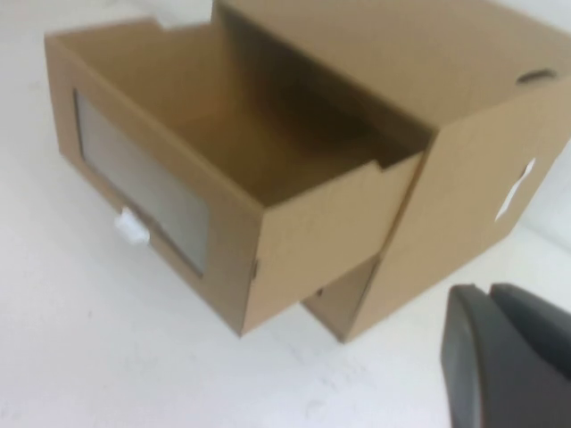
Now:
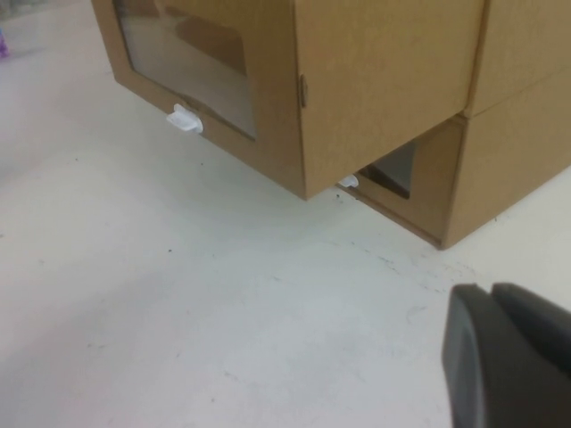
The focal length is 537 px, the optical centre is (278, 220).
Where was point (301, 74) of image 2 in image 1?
[257, 259]
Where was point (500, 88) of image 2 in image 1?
[412, 232]
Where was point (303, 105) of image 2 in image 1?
[254, 277]
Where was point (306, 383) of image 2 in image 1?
out of view
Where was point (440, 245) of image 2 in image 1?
[341, 339]
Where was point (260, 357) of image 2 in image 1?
out of view
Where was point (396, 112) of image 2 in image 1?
[327, 264]
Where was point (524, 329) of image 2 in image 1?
on the gripper
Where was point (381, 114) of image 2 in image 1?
[315, 268]
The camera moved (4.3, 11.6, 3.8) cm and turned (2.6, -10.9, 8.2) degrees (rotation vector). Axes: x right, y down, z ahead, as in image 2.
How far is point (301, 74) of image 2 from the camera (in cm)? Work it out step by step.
Same point in image 1: (257, 259)
Lens distortion: small
With the camera's turn undone = (257, 259) rotated by (-2.6, 10.9, -8.2) degrees = (367, 279)
Parallax in y = 279 - 74 = 205 px
Pixels from centre = 279 - 220 = 59 px
Depth = (focal length * move down - pixels from centre * move ahead) / parallax = (537 * 11.6 - 59 * 3.8) / 205 = (6229.2 - 224.2) / 205 = 6005 / 205 = 29.3 cm
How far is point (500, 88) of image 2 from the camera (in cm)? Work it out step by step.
Same point in image 1: (412, 232)
Lens distortion: small
With the camera's turn undone = (412, 232) rotated by (-2.6, 10.9, -8.2) degrees = (530, 230)
Parallax in y = 230 - 88 = 142 px
Pixels from centre = 230 - 220 = 10 px
Depth = (focal length * move down - pixels from centre * move ahead) / parallax = (537 * 11.6 - 10 * 3.8) / 142 = (6229.2 - 38) / 142 = 6191.2 / 142 = 43.6 cm
